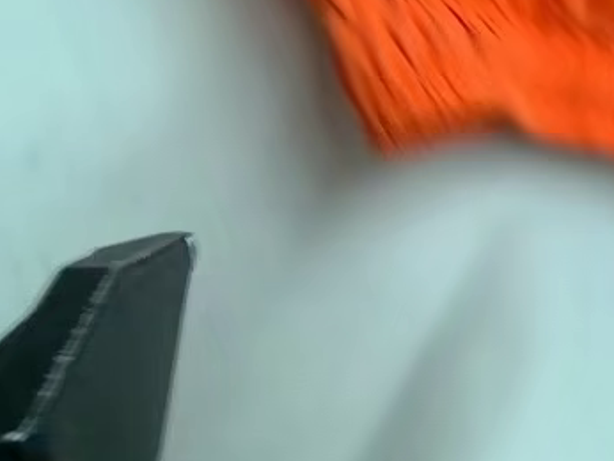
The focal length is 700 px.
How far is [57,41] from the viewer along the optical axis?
0.443 ft

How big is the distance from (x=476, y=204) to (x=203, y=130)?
6.0 centimetres

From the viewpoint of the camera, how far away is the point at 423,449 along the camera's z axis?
0.144 m

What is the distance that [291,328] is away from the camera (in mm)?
138

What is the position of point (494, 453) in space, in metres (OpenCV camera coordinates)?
(0.040, 0.048, 0.148)

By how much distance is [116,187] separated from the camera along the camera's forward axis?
0.447 feet

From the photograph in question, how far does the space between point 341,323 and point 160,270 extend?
2.31 inches

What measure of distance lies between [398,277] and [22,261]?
0.235ft

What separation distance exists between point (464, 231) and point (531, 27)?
45 mm

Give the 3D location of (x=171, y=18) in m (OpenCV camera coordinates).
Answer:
(-0.027, -0.042, 0.140)

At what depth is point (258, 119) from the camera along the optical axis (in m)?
0.143

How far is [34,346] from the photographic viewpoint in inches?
2.63

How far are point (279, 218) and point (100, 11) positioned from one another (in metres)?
0.053

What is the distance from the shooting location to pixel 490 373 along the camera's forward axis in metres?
0.149

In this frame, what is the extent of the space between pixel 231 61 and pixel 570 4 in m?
0.072

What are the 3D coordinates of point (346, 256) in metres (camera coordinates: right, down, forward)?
(0.008, 0.005, 0.143)

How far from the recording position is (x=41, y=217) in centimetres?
13.3

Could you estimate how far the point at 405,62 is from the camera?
125mm
